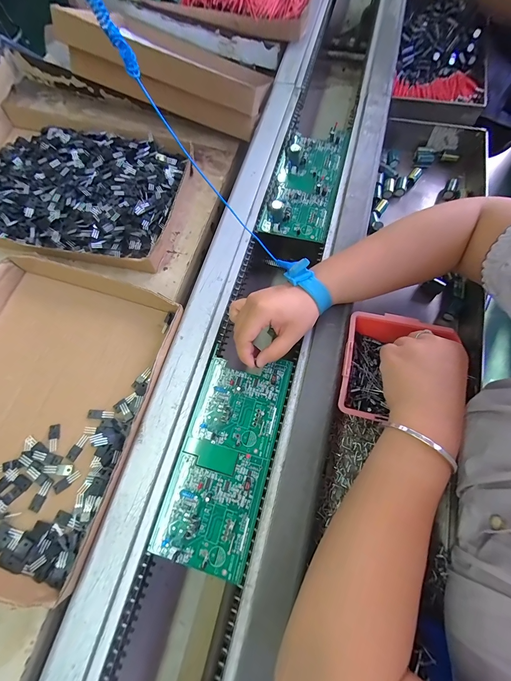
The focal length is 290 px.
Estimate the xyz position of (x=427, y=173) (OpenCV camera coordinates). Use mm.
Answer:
(288, -280, 479)

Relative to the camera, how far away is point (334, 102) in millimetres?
678

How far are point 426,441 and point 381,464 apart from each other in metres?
0.037

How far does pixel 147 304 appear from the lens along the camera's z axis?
379mm

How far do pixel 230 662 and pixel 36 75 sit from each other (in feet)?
2.835

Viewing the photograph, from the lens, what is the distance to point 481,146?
1.508ft

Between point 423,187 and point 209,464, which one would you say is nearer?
point 209,464

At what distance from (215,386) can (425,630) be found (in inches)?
11.83

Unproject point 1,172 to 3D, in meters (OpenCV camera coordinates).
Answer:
(-0.363, -0.239, 0.408)

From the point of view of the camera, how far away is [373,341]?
14.18 inches

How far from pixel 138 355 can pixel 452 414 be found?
0.328 metres

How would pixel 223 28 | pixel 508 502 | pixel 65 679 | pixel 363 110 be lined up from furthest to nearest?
1. pixel 223 28
2. pixel 363 110
3. pixel 65 679
4. pixel 508 502

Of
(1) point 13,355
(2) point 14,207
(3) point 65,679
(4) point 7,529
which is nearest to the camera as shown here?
(3) point 65,679

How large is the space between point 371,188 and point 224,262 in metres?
0.243

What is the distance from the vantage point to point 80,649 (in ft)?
0.808

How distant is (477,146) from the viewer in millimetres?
465

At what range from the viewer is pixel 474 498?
0.237 metres

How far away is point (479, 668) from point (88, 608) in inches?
11.86

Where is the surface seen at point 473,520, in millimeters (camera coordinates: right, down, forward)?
(178, 147, 233)

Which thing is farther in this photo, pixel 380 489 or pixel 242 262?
pixel 242 262

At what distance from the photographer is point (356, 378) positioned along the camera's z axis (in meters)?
0.340

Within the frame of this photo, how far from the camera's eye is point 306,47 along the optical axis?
1.812 ft
